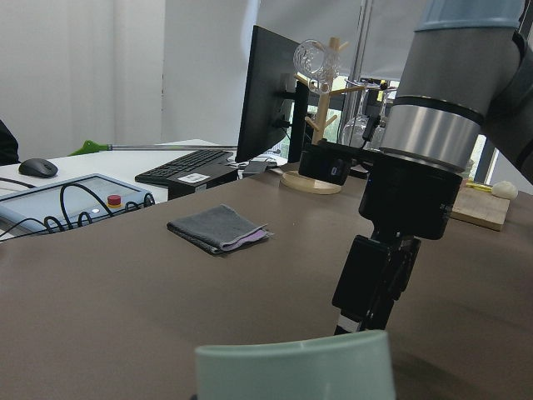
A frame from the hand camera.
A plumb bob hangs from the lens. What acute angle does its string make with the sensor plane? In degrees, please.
20
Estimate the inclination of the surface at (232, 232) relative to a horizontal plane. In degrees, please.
2
